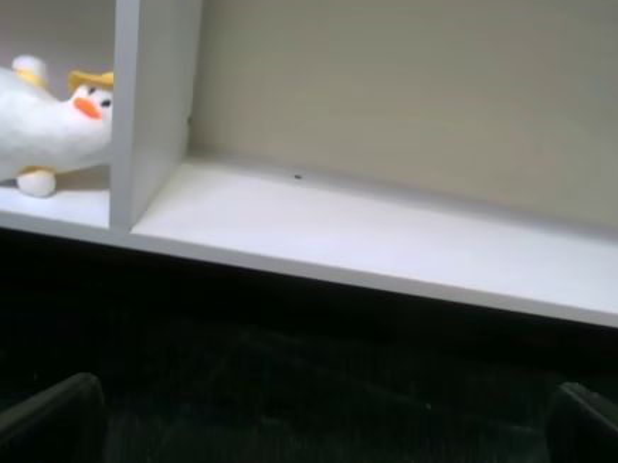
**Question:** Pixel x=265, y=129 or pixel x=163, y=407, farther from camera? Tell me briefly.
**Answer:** That would be pixel x=265, y=129.

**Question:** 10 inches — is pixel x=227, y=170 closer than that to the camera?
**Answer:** no

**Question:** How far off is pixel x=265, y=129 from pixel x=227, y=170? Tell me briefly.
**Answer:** Roughly 2.7 inches.

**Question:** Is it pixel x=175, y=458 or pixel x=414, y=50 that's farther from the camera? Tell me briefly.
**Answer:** Pixel x=414, y=50 is more distant.

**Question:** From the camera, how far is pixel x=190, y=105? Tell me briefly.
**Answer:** I'd estimate 17.2 inches.

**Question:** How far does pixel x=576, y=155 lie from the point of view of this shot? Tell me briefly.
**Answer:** Roughly 19.4 inches.

